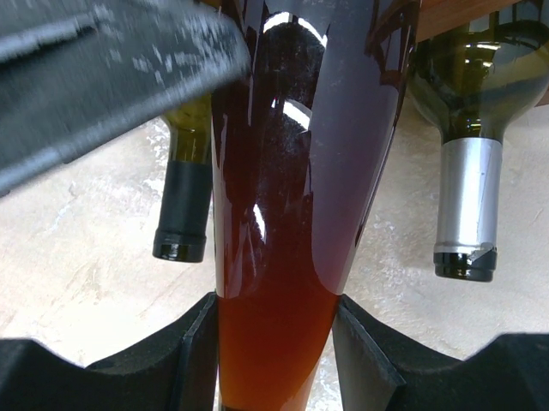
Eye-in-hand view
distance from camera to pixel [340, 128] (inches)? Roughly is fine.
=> 4in.
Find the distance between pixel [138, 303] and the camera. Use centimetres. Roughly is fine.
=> 30cm.
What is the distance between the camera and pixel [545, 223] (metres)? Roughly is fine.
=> 0.25m.
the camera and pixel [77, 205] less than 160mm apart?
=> Nope.
